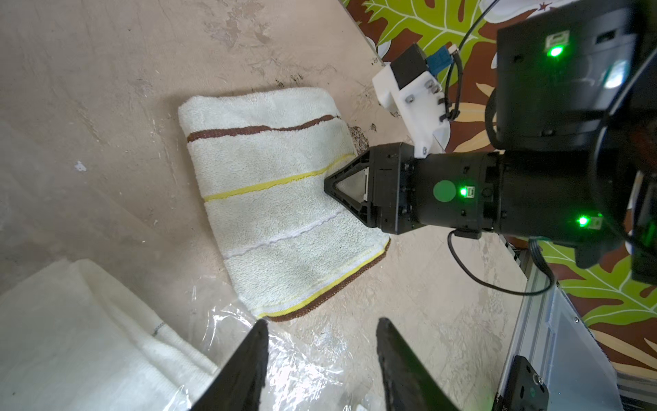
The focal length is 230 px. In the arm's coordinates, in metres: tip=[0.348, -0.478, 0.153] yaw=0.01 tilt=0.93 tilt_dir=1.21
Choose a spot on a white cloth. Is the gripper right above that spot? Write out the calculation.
White cloth: pixel (92, 353)
Going straight down, the gripper lands at: (262, 313)
Gap right in the image: about -0.101 m
Gap up in the image: about -0.015 m
Image right, in the arm's axes = (cos(yaw), sin(yaw)) = (cos(0.01), sin(0.01)) = (1.000, 0.010)
Image up, in the arm's axes = (-sin(yaw), cos(yaw)) = (-0.010, 1.000)
Move = gap right * image right + gap up * image up = -0.101 * (1.000, 0.010) + (-0.015) * (-0.010, 1.000) = (-0.101, -0.016) m
New position = tip + move = (0.348, -0.478) + (-0.101, -0.016) = (0.247, -0.494) m
Distance to move = sqrt((-0.101)^2 + (-0.016)^2) = 0.102 m
Lined up (within 0.02 m)? 0.102 >= 0.02, so no
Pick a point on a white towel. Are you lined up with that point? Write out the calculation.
White towel: pixel (268, 143)
Going straight down, the gripper lands at: (262, 313)
Gap right in the image: about -0.014 m, ignoring height (the point only appears right of the landing spot because of the viewpoint)
Gap up in the image: about 0.148 m
Image right, in the arm's axes = (cos(yaw), sin(yaw)) = (cos(0.01), sin(0.01)) = (1.000, 0.010)
Image up, in the arm's axes = (-sin(yaw), cos(yaw)) = (-0.010, 1.000)
Move = gap right * image right + gap up * image up = -0.014 * (1.000, 0.010) + 0.148 * (-0.010, 1.000) = (-0.015, 0.148) m
New position = tip + move = (0.348, -0.478) + (-0.015, 0.148) = (0.333, -0.330) m
Distance to move = sqrt((-0.015)^2 + 0.148^2) = 0.149 m
Lined up (within 0.02 m)? 0.149 >= 0.02, so no
